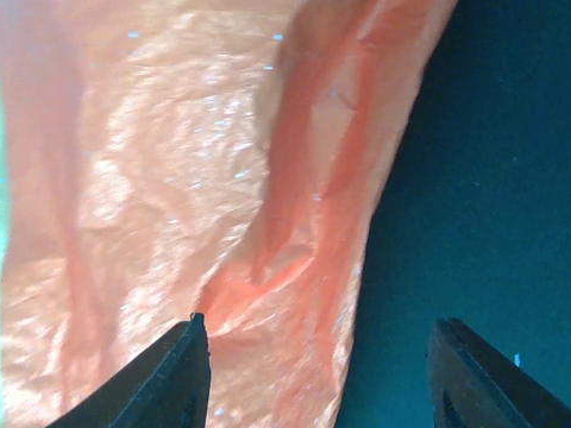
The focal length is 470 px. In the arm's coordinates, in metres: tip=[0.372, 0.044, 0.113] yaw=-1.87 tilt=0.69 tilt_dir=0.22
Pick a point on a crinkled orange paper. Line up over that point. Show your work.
Crinkled orange paper: at (212, 56)
Where the gripper would land: (412, 295)
Gap right in the picture ≈ -0.045 m
Gap up in the picture ≈ 0.080 m
Picture right, in the arm's axes = (cos(yaw), sin(yaw)) = (cos(-1.87), sin(-1.87)) = (-0.295, -0.956)
Picture up, in the arm's axes = (-sin(yaw), cos(yaw)) = (0.956, -0.295)
Move = gap right · picture right + gap up · picture up = -0.045 · (-0.295, -0.956) + 0.080 · (0.956, -0.295) = (0.090, 0.019) m
Target = tip + move = (0.372, 0.044) + (0.090, 0.019) = (0.462, 0.063) m
Length of the move = √(0.090² + 0.019²) = 0.092 m
Lined up before the move (within 0.02 m)? 0.092 ≥ 0.02, so no
